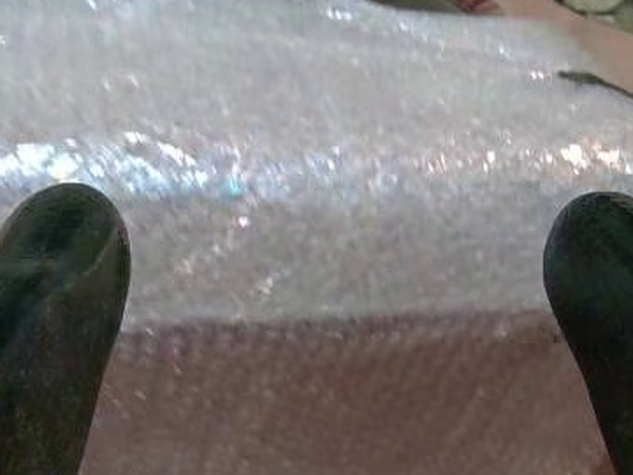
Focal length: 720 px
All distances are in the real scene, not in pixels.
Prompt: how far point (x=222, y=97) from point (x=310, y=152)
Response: Approximately 1.6 inches.

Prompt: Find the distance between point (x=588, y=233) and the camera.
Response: 3.8 inches from the camera.

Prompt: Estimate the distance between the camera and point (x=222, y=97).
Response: Roughly 10.6 inches.

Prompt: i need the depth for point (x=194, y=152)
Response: 9.6 inches or so.

